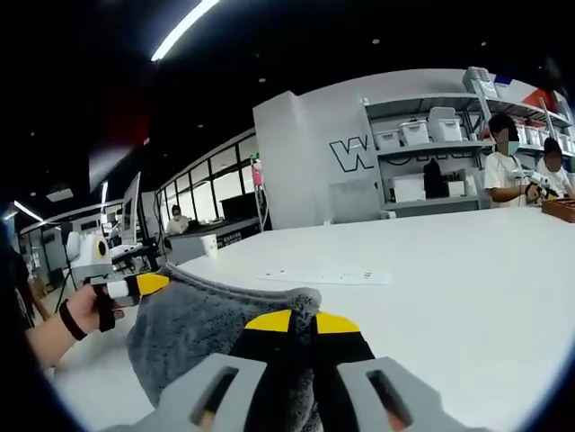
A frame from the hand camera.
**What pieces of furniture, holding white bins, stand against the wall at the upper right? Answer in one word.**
Shelves

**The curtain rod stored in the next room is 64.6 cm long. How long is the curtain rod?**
The curtain rod is 64.6 cm long.

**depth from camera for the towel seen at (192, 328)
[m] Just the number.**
0.14

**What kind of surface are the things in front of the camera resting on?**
A white tabletop

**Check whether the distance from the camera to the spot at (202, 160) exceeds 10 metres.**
no

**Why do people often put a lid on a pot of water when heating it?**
A lid keeps the heat in so the water boils sooner.

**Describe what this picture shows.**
A gripper with yellow-tipped jaws holds a grey cloth over a white table while a hand-held gripper on the left holds another part of it, with shelves and people in the background.

